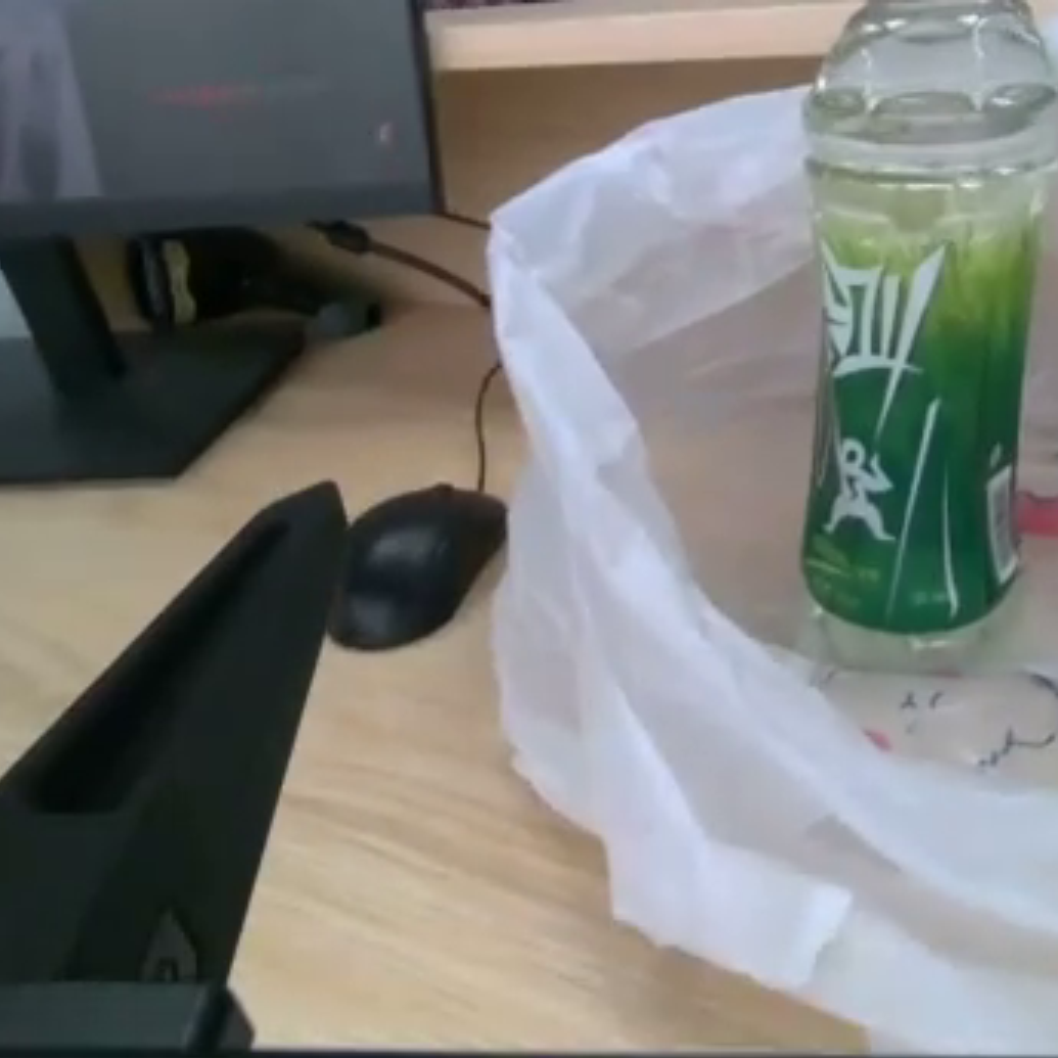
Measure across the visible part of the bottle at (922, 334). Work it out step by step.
Actual size ≈ 5.9 cm
Edge pixels: (820, 333), (1028, 336)
Size in the image = √((1028 − 820)² + (336 − 333)²) = 208 px
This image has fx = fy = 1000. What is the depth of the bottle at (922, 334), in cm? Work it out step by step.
Distance = focal length × actual size / size in the image = 1000 × 5.9 / 208 = 28.4 cm
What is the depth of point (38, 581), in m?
0.443
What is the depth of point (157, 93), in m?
0.483
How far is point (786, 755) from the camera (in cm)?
24.4
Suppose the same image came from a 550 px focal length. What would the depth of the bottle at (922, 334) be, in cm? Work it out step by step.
Distance = focal length × actual size / size in the image = 550 × 5.9 / 208 = 15.6 cm
